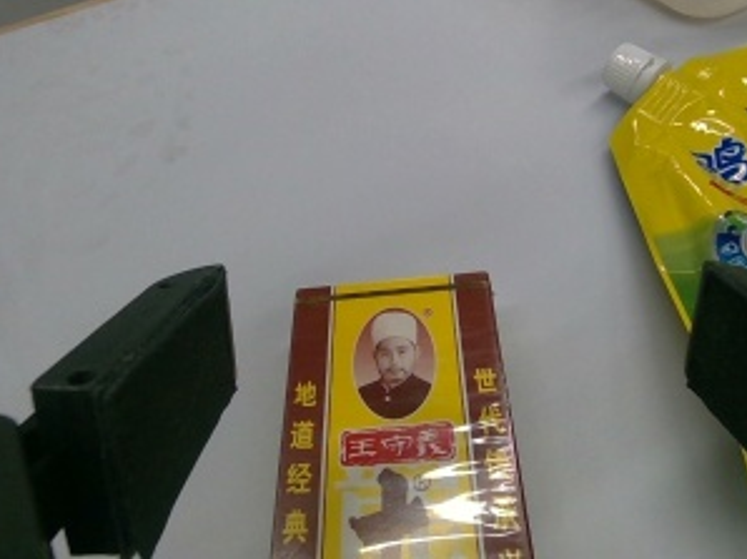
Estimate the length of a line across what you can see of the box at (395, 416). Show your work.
True span ≈ 5.7 cm
Edges: (284, 416), (510, 416)
Apparent span = 510 - 284 = 226 px
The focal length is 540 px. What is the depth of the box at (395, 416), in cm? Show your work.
Depth = focal length * true span / apparent span = 540 * 5.7 / 226 = 13.6 cm
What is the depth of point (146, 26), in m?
0.324
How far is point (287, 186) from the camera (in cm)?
22.6
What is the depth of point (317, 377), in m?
0.145
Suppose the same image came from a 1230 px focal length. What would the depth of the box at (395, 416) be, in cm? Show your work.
Depth = focal length * true span / apparent span = 1230 * 5.7 / 226 = 31.0 cm
